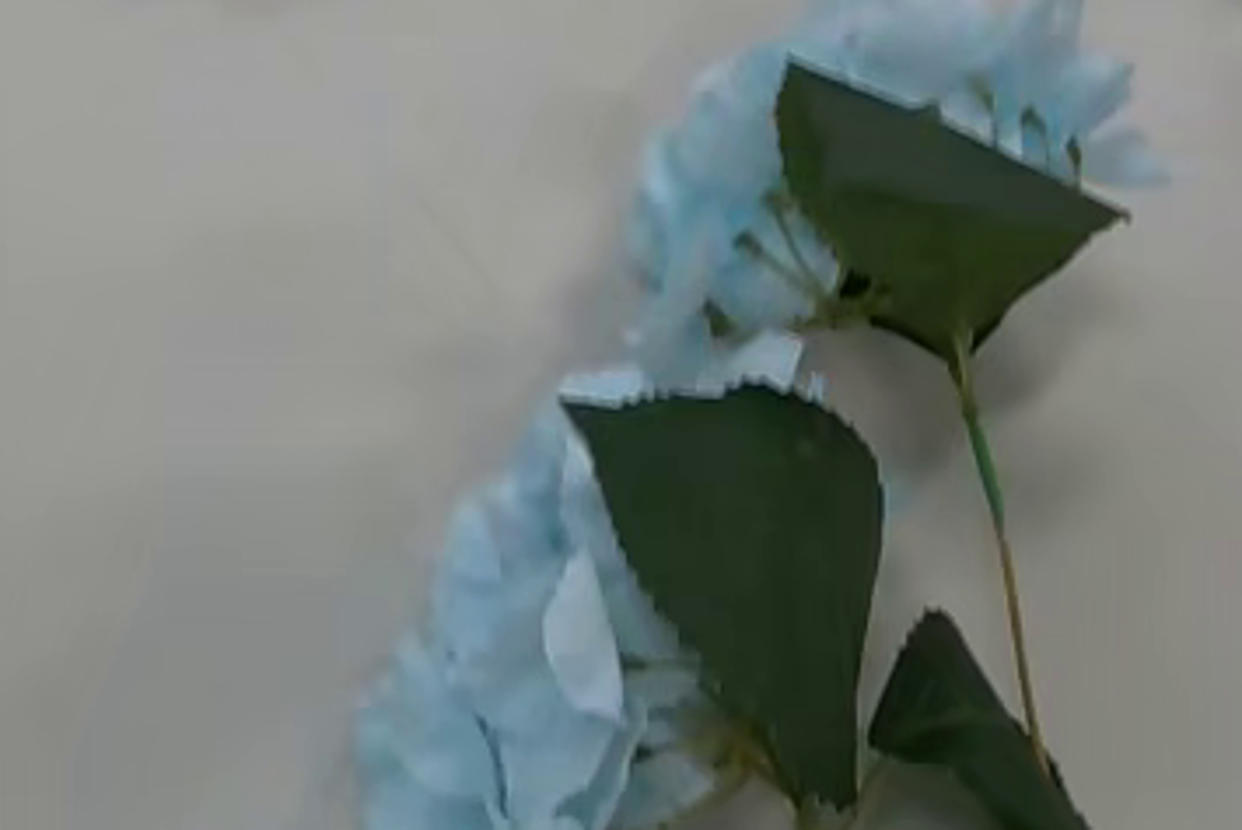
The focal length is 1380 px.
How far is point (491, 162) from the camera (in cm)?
39.1
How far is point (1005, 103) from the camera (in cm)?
36.7
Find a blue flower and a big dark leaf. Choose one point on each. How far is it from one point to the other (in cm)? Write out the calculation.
Blue flower: pixel (537, 723), depth ~ 26.1 cm
Big dark leaf: pixel (760, 534), depth ~ 27.2 cm
Difference across the image ~ 5.6 cm
Depth difference = 27.2 - 26.1 = 1.1 cm
Distance = sqrt(difference across the image**2 + depth difference**2) = sqrt(5.6**2 + 1.1**2) = 5.7 cm
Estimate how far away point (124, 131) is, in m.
0.34
